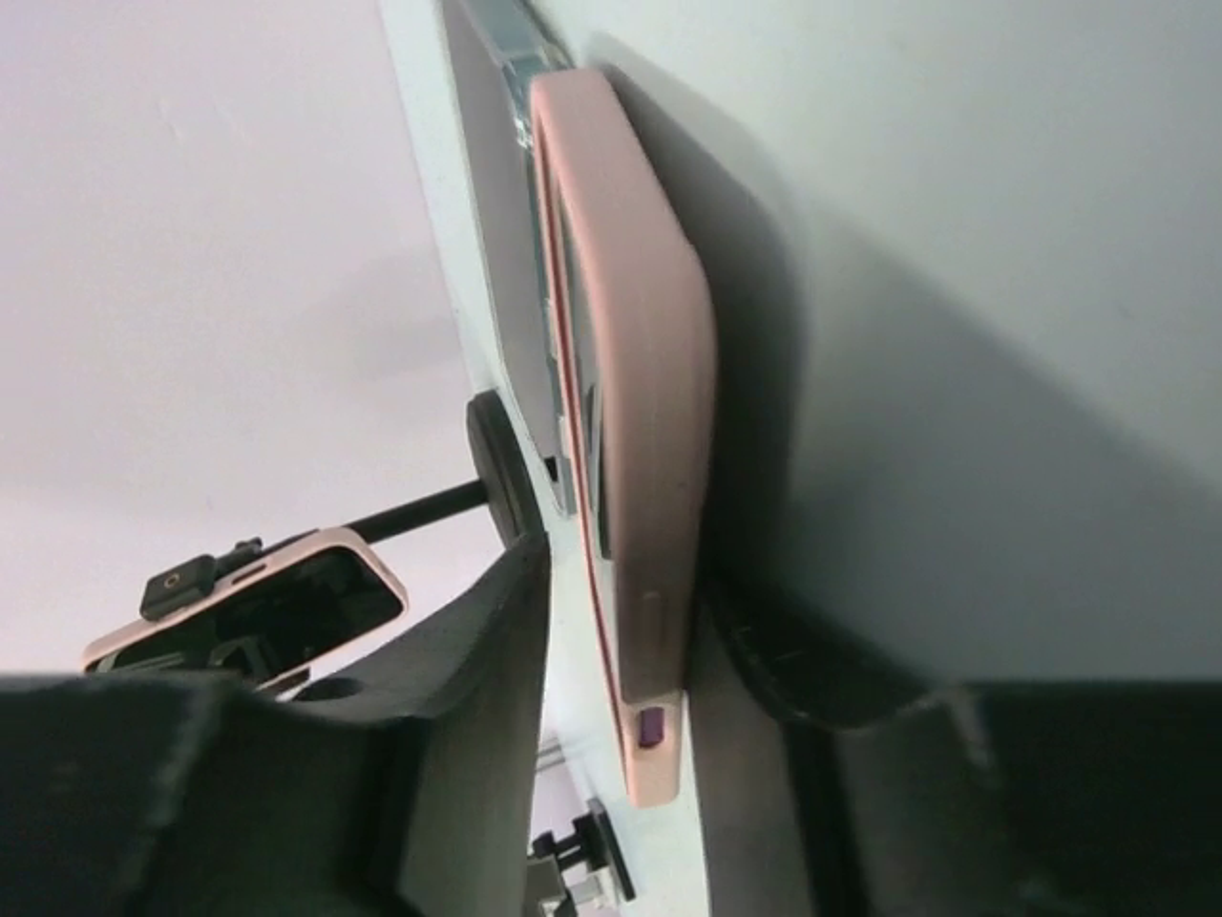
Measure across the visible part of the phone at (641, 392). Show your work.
Physical span ≈ 9.7 cm
Edges: (594, 72), (683, 675)
Apparent span = sqrt((683 - 594)^2 + (675 - 72)^2) = 610 px
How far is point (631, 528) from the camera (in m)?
0.10
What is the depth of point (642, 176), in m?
0.09
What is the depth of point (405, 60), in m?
0.37
